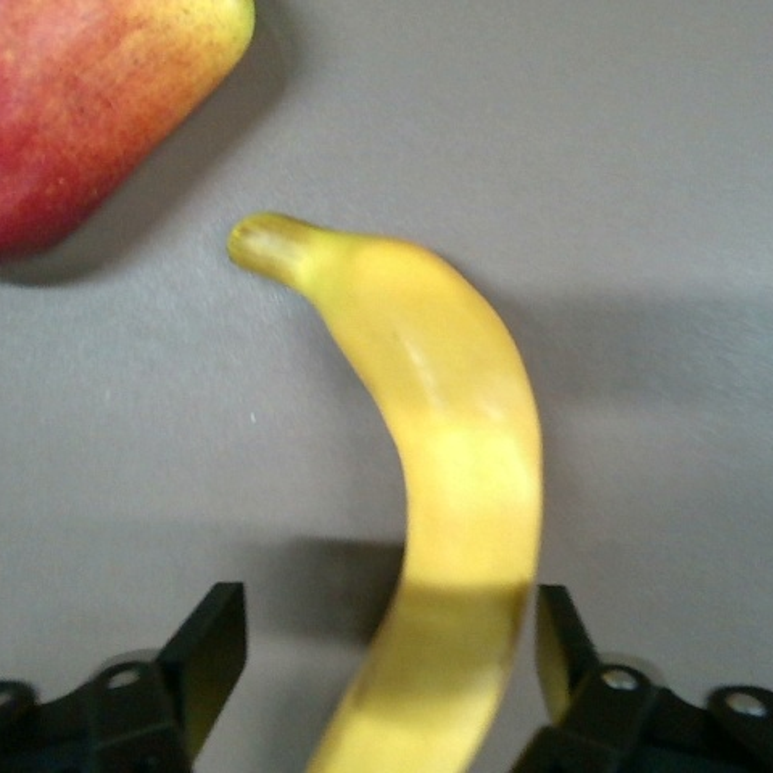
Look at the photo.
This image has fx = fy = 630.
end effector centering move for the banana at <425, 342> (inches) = right: 0.4, up: 3.0
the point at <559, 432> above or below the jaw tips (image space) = above
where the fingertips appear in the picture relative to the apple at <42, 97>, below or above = below
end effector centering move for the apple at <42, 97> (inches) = left: 2.8, up: 5.0
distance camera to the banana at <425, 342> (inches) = 5.8
